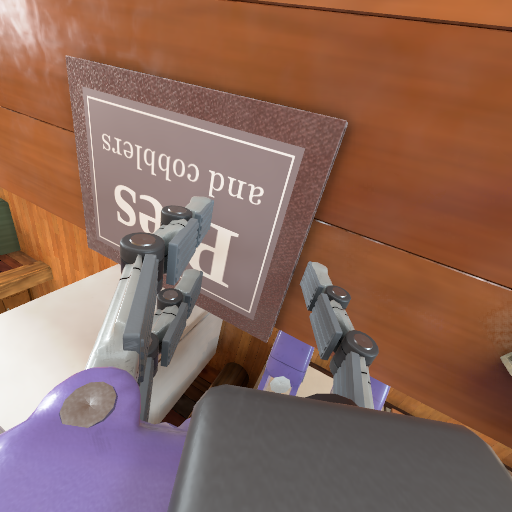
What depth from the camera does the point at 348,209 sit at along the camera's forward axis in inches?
6.94

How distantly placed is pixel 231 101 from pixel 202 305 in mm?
191

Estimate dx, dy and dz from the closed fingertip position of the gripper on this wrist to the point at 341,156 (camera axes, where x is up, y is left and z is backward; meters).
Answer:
(0.082, -0.060, -0.012)

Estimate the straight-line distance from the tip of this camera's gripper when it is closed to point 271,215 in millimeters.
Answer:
59

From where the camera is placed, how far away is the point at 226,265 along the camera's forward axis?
0.744 ft

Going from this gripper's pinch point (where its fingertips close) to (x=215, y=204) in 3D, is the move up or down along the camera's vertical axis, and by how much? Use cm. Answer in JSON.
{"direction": "up", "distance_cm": 5.7}

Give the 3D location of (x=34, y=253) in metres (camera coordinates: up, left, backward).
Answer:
(0.025, 2.221, -2.405)

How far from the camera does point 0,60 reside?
0.273 m

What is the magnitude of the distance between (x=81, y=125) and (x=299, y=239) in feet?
0.805

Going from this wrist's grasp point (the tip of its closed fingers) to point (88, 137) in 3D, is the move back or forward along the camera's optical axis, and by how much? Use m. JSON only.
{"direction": "forward", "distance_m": 0.088}

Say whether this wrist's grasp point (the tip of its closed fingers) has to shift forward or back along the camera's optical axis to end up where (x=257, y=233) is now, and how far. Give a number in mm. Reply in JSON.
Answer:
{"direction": "forward", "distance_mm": 47}

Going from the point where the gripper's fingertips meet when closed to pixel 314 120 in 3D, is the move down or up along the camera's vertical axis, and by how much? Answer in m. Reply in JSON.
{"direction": "up", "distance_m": 0.100}

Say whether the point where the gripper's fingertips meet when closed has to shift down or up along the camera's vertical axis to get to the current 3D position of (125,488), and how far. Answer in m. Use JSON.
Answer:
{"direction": "down", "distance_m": 0.017}

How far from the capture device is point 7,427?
2.184ft

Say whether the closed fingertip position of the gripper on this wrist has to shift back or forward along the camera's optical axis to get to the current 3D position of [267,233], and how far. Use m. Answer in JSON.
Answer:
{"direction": "forward", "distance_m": 0.043}

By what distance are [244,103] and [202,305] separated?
19.2 centimetres

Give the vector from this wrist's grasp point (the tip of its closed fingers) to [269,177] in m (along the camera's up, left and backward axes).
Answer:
(0.072, -0.011, -0.026)

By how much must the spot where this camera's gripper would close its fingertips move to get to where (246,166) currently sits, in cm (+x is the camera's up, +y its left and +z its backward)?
(8.2, 0.7, -3.0)

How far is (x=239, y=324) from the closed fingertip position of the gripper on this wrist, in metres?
0.112

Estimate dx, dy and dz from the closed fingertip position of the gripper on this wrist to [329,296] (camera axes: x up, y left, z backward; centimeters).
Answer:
(-1.0, -4.2, 1.8)
